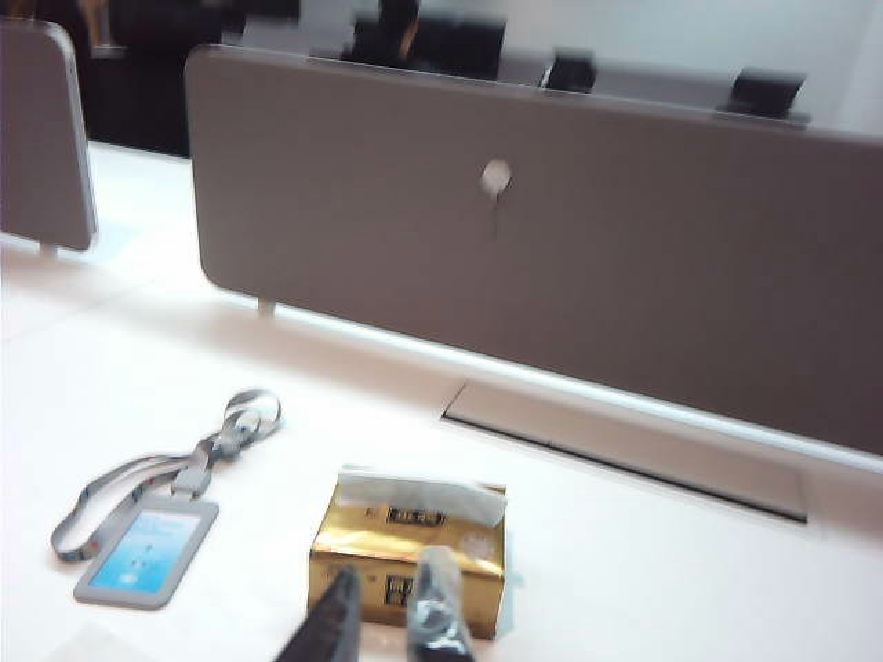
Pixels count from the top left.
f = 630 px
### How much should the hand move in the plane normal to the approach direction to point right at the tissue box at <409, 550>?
left: 2.3 centimetres, then down: 27.3 centimetres

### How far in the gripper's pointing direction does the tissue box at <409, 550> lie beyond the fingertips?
22.5 centimetres

